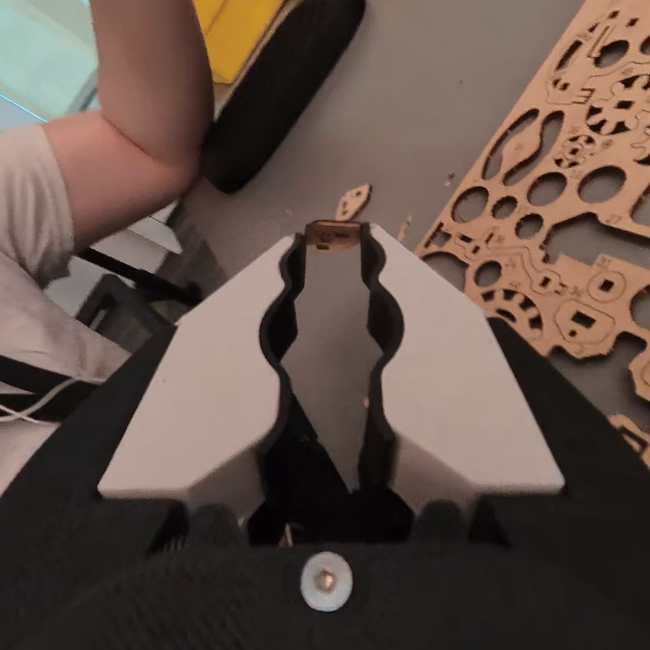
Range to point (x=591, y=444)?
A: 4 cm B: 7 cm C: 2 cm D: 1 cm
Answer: B
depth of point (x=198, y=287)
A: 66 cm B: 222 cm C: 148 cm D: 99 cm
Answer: B
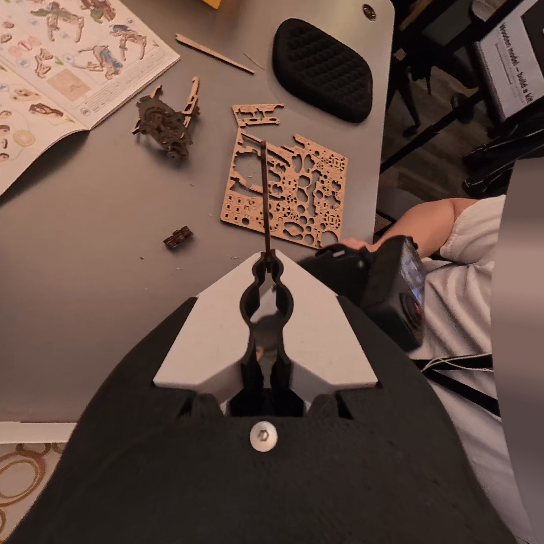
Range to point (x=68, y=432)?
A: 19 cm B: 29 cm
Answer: A
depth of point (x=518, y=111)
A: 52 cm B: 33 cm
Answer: A
